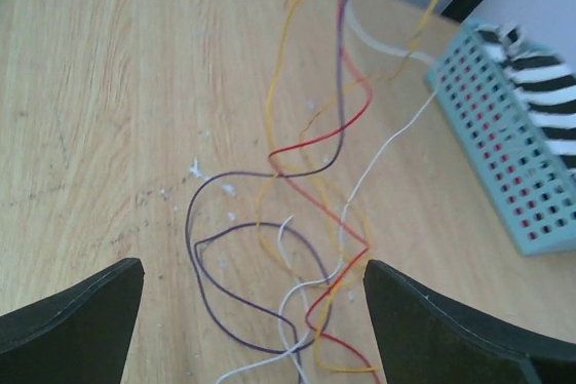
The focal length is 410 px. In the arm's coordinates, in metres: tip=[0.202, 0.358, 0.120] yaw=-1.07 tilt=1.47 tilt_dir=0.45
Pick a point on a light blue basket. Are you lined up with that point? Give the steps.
Light blue basket: pixel (542, 205)
Where the gripper would land if lowered straight down: (178, 349)
Gap right in the picture ≈ 0.351 m
Gap up in the picture ≈ 0.172 m
Picture right, in the arm's axes = (cos(yaw), sin(yaw)) = (cos(-1.07), sin(-1.07)) = (0.480, -0.877)
Picture up, in the arm's axes = (-sin(yaw), cos(yaw)) = (0.877, 0.480)
Move = gap right × picture right + gap up × picture up = 0.351 × (0.480, -0.877) + 0.172 × (0.877, 0.480) = (0.319, -0.225) m
New position = tip + move = (0.202, 0.358) + (0.319, -0.225) = (0.521, 0.133) m
Distance to move = √(0.319² + (-0.225)²) = 0.390 m
Lined up (within 0.02 m)? 0.390 ≥ 0.02, so no
